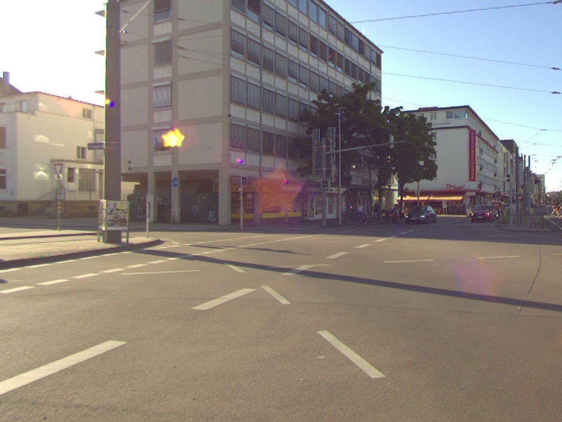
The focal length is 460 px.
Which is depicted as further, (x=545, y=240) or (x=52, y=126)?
(x=52, y=126)

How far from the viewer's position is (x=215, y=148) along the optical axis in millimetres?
31395

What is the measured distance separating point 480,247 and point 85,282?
1149cm

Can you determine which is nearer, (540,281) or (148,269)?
(540,281)

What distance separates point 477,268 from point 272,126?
26.9 m

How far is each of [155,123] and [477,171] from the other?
49220 mm

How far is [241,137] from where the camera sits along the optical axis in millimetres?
31913

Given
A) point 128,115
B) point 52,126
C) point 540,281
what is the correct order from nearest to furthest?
point 540,281
point 128,115
point 52,126

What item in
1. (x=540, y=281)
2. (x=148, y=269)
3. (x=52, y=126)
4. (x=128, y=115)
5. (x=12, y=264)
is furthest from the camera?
(x=52, y=126)

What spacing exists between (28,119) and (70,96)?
31.4 feet

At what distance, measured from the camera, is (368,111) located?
3677 cm

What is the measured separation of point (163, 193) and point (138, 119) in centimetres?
564

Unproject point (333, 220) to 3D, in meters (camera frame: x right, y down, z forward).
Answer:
(4.43, 0.80, 38.03)

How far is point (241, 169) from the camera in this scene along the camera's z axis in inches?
1266

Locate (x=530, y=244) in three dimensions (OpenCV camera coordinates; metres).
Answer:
(8.70, 1.14, 15.04)

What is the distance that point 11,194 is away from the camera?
146 ft

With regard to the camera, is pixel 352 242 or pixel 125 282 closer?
pixel 125 282

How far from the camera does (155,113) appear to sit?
113 feet

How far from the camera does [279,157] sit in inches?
1416

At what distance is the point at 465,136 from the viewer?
215 ft

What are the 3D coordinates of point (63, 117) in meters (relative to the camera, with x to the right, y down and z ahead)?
(-21.46, -9.01, 48.21)

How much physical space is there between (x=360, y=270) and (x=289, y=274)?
1554 mm

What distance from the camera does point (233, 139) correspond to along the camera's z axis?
102 feet
